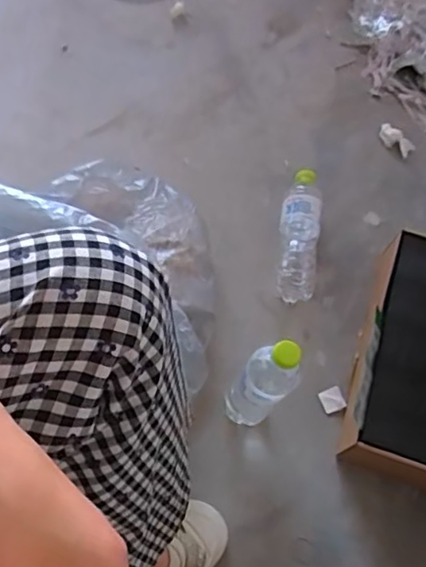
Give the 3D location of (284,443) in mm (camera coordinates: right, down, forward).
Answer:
(105, 243, 865)

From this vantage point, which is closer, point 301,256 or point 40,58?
point 301,256

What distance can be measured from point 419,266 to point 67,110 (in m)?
0.661

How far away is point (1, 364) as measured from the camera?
0.293 m

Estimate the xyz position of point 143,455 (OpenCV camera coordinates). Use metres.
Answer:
(-0.053, 0.131, 0.423)

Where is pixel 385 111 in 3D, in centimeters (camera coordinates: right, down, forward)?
(29.6, -29.4, 108.9)

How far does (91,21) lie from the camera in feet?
3.747

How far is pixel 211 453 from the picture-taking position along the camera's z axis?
0.820m

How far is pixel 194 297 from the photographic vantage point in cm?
83.7

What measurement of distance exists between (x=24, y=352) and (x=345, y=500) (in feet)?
2.214

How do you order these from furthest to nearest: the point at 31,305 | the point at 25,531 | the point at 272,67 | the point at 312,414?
1. the point at 272,67
2. the point at 312,414
3. the point at 31,305
4. the point at 25,531

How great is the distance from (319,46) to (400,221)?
37.8cm

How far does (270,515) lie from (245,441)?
10.8cm

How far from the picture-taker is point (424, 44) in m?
1.108

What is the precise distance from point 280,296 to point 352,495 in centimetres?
31.4

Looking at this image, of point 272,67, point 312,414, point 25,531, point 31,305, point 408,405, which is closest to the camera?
point 25,531

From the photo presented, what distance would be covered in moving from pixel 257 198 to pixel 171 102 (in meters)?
0.262

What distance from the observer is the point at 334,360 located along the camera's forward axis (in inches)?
35.96

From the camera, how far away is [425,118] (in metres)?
1.096

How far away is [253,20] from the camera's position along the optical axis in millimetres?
1152

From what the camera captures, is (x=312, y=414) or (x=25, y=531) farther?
(x=312, y=414)

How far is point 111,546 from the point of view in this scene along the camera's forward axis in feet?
0.833
